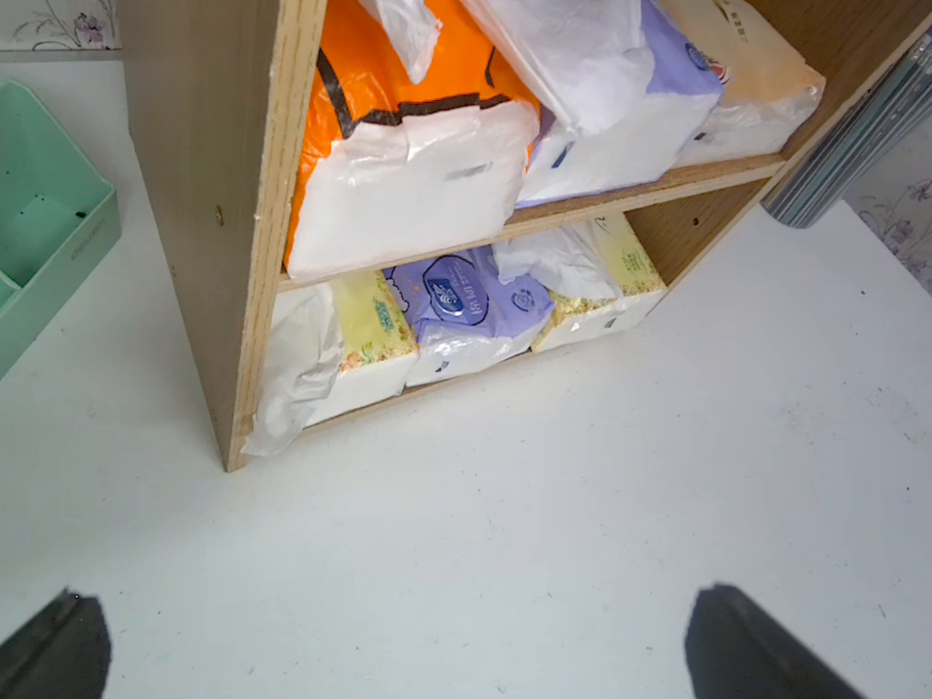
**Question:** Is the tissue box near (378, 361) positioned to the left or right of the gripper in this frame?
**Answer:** Hmm, left.

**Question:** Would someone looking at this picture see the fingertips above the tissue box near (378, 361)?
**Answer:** No.

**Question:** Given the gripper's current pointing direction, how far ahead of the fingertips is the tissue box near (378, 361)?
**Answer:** 21.2 cm.

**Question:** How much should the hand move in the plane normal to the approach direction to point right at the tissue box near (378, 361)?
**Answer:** Move 1.2 cm left and 10.3 cm down.

